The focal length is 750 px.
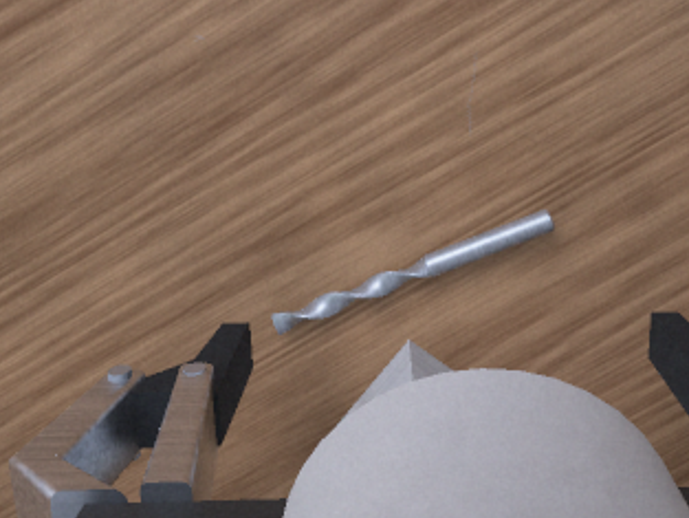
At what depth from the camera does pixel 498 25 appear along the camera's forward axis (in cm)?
18.9

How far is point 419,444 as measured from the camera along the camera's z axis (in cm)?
9.3

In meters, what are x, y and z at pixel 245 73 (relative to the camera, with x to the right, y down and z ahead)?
(-0.026, -0.048, 0.197)

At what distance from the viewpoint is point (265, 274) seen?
0.215 meters

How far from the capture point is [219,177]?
0.206 m

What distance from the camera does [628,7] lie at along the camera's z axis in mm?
186

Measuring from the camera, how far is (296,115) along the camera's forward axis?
200mm

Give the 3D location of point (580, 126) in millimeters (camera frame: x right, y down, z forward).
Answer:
(64, -36, 197)

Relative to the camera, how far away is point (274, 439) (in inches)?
9.17

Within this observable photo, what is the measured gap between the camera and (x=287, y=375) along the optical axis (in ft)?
0.741

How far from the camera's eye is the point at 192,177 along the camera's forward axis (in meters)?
0.207
